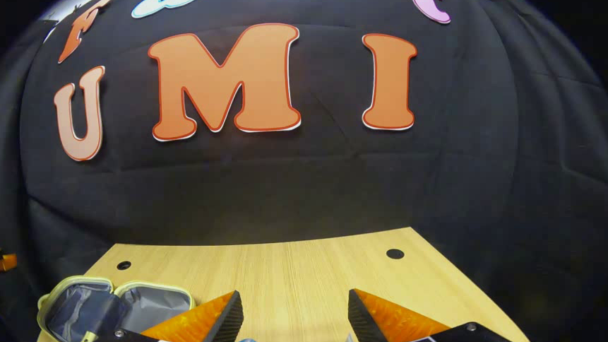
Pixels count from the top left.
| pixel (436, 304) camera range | 36 cm |
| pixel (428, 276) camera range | 47 cm |
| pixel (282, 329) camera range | 34 cm |
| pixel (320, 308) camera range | 40 cm |
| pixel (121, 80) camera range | 41 cm |
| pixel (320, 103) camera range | 53 cm |
